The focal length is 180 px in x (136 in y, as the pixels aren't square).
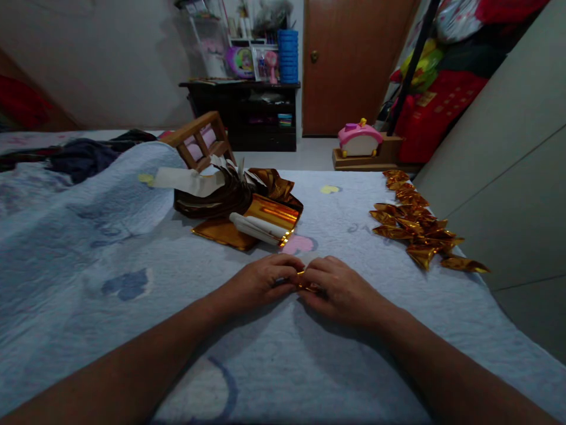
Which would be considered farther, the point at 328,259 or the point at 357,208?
the point at 357,208

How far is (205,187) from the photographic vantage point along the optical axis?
16.67 inches

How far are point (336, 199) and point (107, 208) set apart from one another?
51.8 cm

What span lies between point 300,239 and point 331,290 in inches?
6.29

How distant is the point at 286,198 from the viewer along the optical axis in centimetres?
43.7

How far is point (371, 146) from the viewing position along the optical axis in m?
0.99

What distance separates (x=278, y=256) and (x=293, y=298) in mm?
88

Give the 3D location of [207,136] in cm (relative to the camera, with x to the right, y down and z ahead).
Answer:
(-37.5, -51.1, 96.1)

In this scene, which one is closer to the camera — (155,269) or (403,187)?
(155,269)

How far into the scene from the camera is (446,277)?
0.29 meters

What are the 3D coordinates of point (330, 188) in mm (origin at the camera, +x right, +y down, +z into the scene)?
(136, -89, 500)

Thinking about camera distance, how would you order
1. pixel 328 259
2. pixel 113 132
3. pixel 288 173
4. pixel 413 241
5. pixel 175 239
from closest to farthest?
1. pixel 328 259
2. pixel 413 241
3. pixel 175 239
4. pixel 288 173
5. pixel 113 132

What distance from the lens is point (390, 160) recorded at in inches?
41.44

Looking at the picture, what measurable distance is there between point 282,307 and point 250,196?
0.917 ft

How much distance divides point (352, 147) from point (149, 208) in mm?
1004

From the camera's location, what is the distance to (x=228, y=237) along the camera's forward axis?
1.260 ft

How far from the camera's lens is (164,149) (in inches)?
23.12

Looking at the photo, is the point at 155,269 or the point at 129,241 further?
the point at 129,241

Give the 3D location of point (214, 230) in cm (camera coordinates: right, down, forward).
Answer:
(-13.9, 5.0, 40.0)

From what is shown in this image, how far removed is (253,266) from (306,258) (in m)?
0.11

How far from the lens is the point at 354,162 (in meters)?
1.08

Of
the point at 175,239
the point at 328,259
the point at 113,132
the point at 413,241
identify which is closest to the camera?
the point at 328,259

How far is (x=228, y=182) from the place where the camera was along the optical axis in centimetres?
40.2
